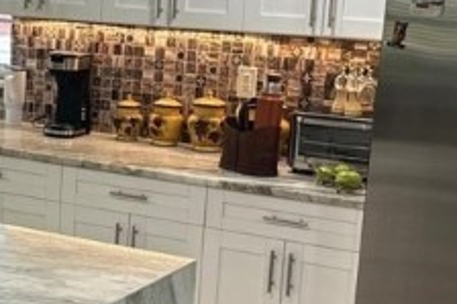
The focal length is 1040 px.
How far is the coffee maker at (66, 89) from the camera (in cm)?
460.2
